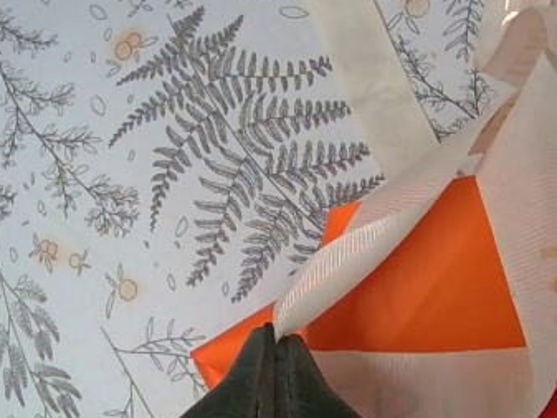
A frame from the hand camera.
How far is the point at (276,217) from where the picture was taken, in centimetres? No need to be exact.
25
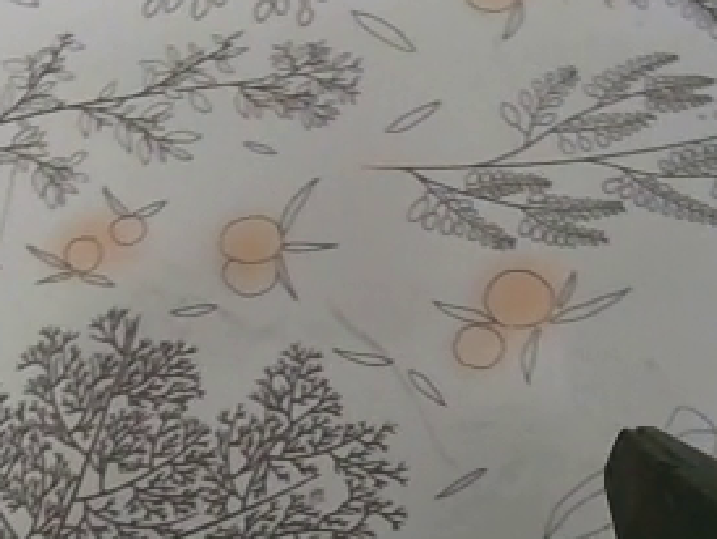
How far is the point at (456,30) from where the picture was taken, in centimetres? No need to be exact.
20
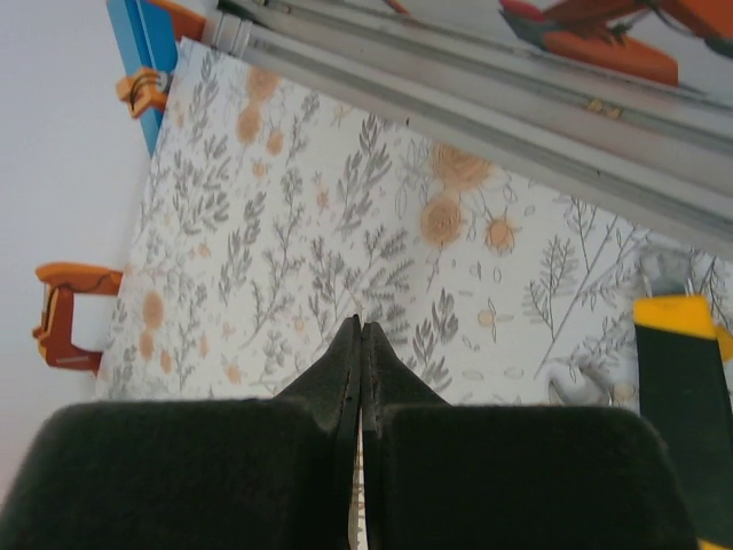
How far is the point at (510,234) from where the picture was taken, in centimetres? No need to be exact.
25
